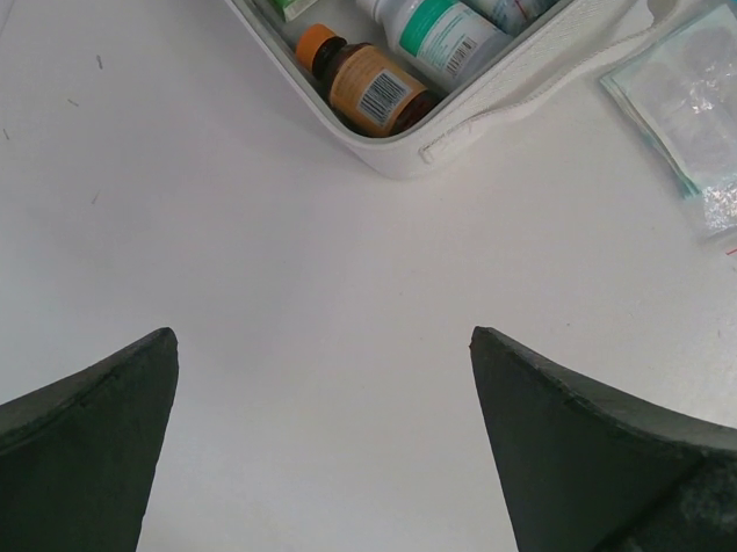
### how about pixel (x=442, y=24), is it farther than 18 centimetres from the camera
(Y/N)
Y

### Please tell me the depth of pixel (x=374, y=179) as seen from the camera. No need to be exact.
~35 centimetres

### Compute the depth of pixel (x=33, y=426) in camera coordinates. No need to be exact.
~8 centimetres

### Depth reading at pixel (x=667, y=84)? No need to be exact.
~30 centimetres

